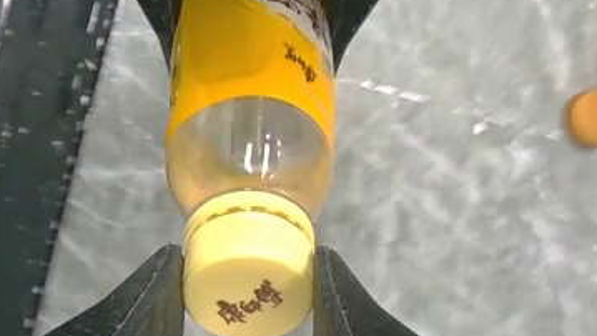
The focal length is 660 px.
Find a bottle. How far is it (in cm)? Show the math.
Location: (251, 84)
Edges: (167, 137), (333, 137)
Size in pixels = 333 - 167 = 166 px
Actual size ≈ 4.4 cm
Distance from the camera = focal length · actual size / size in pixels = 660 · 4.4 / 166 = 17.5 cm
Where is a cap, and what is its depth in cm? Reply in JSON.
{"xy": [248, 238], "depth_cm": 13.9}
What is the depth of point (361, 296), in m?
0.113
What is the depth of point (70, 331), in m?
0.097
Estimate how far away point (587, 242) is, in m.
0.458
